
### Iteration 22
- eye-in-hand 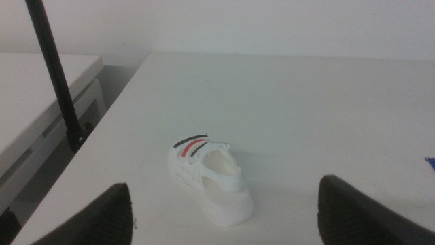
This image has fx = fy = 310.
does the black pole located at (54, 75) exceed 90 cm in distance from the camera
No.
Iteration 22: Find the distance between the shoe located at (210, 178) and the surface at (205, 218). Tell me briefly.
About 4.5 cm, straight-line.
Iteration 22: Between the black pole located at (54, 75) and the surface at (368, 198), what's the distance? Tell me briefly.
Roughly 46.0 cm in a straight line.

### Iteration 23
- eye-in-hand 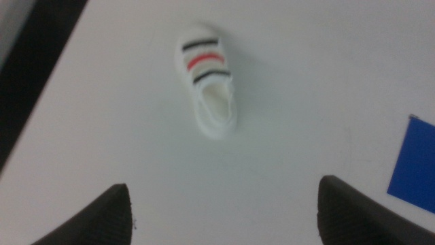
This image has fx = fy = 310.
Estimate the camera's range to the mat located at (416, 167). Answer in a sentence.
That's 38.1 cm.

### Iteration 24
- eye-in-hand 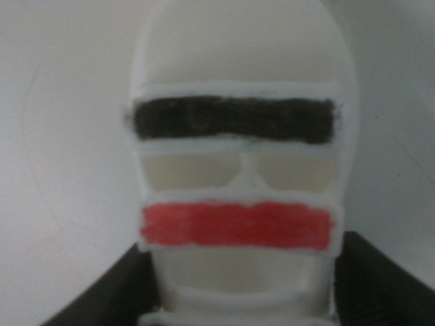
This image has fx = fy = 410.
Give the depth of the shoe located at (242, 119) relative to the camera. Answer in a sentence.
The shoe located at (242, 119) sits about 7.9 cm away.
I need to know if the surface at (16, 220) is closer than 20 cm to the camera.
Yes.
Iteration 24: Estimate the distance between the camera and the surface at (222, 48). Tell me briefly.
Close to 8.4 cm.
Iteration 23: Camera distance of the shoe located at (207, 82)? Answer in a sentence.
The shoe located at (207, 82) sits about 30.9 cm away.
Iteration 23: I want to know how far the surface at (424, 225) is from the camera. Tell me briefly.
37.1 cm from the camera.
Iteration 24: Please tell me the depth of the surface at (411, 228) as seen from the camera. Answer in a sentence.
It's about 12.4 cm away.
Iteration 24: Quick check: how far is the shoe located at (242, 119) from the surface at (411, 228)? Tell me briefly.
Roughly 7.7 cm in a straight line.
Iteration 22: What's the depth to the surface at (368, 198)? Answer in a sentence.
That's 9.6 cm.
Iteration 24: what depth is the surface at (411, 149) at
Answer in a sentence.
That's 11.5 cm.
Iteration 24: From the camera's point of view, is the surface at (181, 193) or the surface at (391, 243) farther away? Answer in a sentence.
The surface at (391, 243) is further away.
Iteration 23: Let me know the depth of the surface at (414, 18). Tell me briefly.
Estimated at 41.1 cm.
